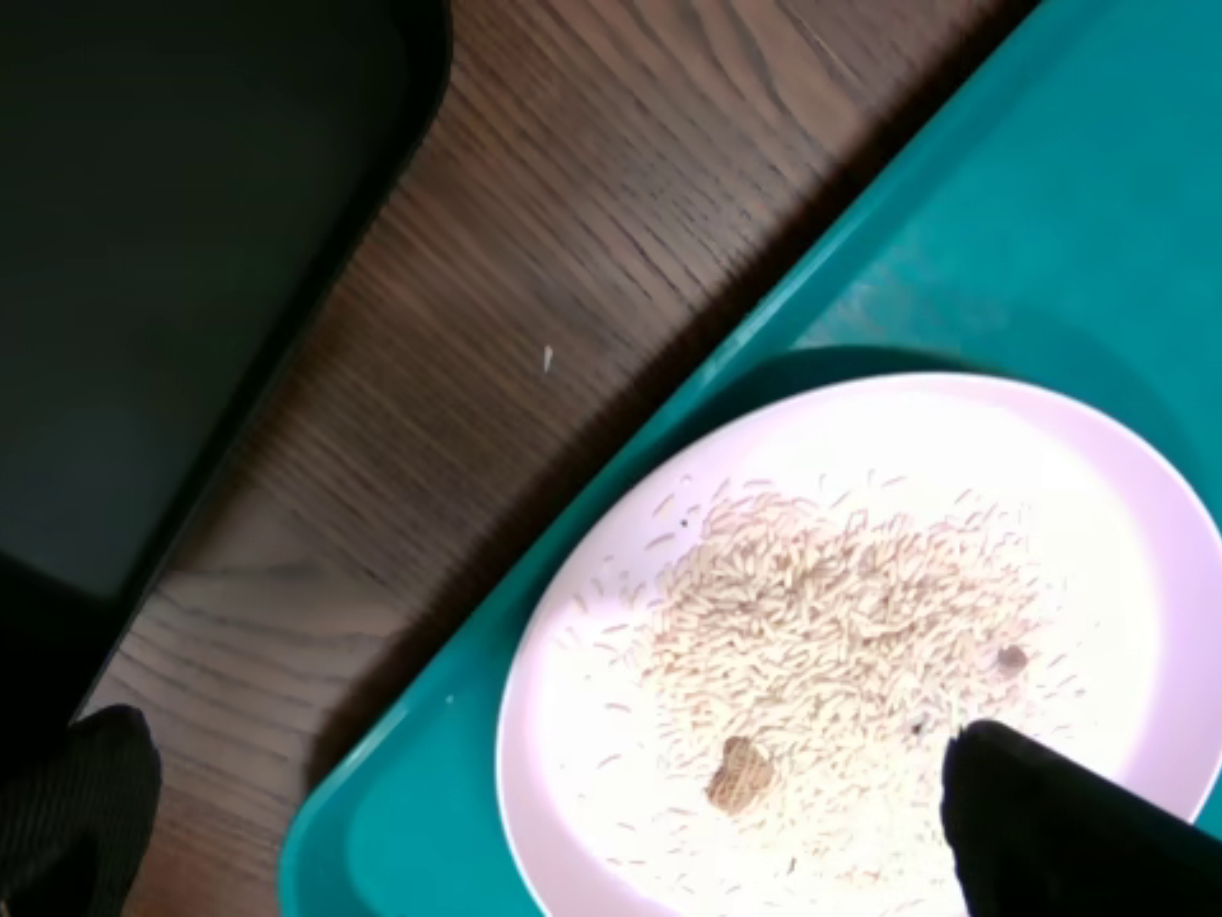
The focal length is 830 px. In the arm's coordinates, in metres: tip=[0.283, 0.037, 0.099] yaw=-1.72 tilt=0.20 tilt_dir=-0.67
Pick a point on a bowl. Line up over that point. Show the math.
Bowl: at (973, 434)
Where the gripper would land: (510, 475)
Offset right in the picture ≈ 0.105 m
Offset up in the picture ≈ 0.013 m
Picture right, in the arm's axes = (cos(yaw), sin(yaw)) = (cos(-1.72), sin(-1.72)) = (-0.149, -0.989)
Picture up, in the arm's axes = (-sin(yaw), cos(yaw)) = (0.989, -0.149)
Move = offset right × picture right + offset up × picture up = 0.105 × (-0.149, -0.989) + 0.013 × (0.989, -0.149) = (-0.003, -0.106) m
Target = tip + move = (0.283, 0.037) + (-0.003, -0.106) = (0.280, -0.069) m
Distance to move = √((-0.003)² + (-0.106)²) = 0.106 m
Lined up to begin with (within 0.02 m)? 0.106 ≥ 0.02, so no
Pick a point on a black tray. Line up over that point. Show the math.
Black tray: at (62, 187)
Where the gripper would land: (510, 475)
Offset right in the picture ≈ -0.094 m
Offset up in the picture ≈ 0.064 m
Picture right, in the arm's axes = (cos(yaw), sin(yaw)) = (cos(-1.72), sin(-1.72)) = (-0.149, -0.989)
Picture up, in the arm's axes = (-sin(yaw), cos(yaw)) = (0.989, -0.149)
Move = offset right × picture right + offset up × picture up = -0.094 × (-0.149, -0.989) + 0.064 × (0.989, -0.149) = (0.077, 0.083) m
Target = tip + move = (0.283, 0.037) + (0.077, 0.083) = (0.360, 0.120) m
Distance to move = √(0.077² + 0.083²) = 0.113 m
Lined up to begin with (within 0.02 m)? 0.113 ≥ 0.02, so no
